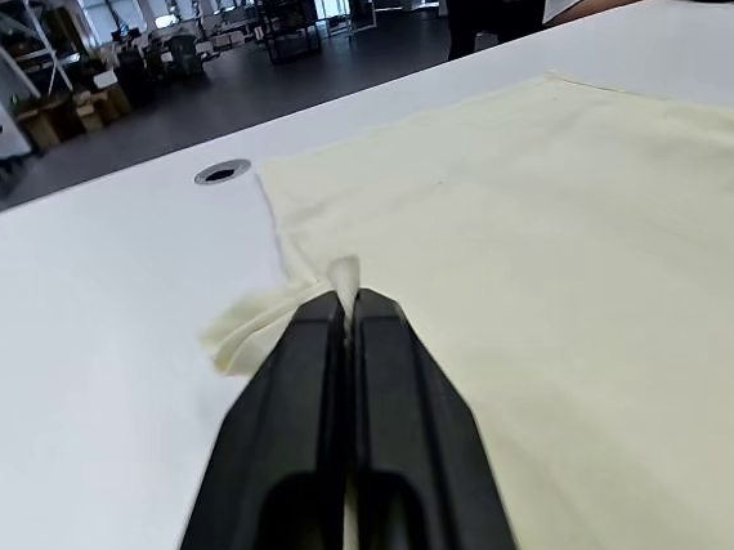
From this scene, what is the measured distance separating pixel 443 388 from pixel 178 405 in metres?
0.163

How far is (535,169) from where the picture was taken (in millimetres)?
302

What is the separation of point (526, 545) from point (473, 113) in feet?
1.333

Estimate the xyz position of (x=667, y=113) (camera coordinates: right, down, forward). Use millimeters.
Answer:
(253, -135, 328)

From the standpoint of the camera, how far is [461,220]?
0.858 feet

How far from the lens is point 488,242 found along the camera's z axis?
237 millimetres

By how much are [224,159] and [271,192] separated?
0.151m

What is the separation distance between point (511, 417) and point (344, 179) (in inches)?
10.30

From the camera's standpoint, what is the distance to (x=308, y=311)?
0.081 m

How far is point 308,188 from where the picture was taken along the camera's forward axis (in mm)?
344

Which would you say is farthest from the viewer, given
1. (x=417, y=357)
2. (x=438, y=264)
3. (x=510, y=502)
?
(x=438, y=264)

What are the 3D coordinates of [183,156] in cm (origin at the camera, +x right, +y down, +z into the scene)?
(-23.2, -14.9, 51.1)

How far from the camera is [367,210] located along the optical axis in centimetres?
29.5

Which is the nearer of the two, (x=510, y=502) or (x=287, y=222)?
(x=510, y=502)

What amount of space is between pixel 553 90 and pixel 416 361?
1.521 ft

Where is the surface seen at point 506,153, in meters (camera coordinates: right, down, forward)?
(0.118, -0.102, 0.331)

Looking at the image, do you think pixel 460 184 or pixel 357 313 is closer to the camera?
pixel 357 313

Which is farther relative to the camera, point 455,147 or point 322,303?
point 455,147

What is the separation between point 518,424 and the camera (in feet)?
0.420

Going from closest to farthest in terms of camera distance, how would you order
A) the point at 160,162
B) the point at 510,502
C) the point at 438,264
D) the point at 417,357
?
the point at 417,357
the point at 510,502
the point at 438,264
the point at 160,162

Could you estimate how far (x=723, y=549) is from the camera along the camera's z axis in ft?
0.298

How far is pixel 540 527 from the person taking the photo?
0.333 ft

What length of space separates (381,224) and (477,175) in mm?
94
